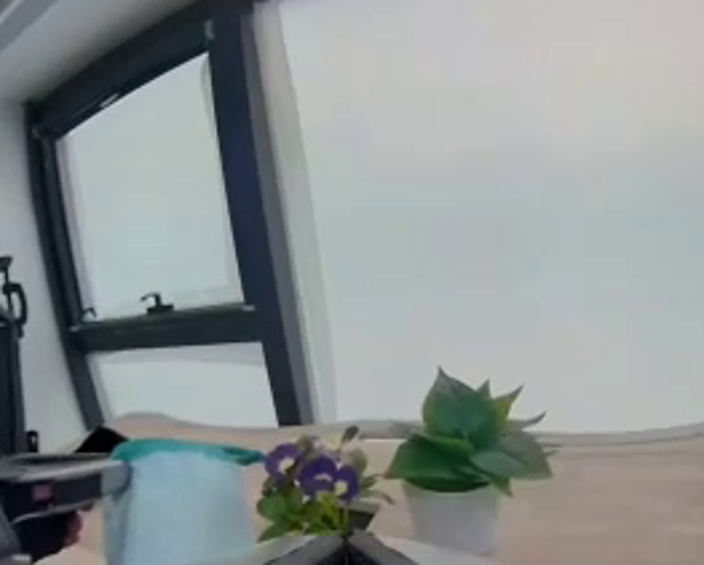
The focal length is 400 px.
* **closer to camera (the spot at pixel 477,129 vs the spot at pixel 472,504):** spot at pixel 472,504
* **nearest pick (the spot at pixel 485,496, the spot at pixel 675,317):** spot at pixel 485,496
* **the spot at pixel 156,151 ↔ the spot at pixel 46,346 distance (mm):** 781
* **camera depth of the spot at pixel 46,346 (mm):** 1200
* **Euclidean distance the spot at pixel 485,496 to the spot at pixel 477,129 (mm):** 787
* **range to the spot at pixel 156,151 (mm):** 1108
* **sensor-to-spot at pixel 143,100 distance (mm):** 1089
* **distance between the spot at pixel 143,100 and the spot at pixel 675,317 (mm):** 1506
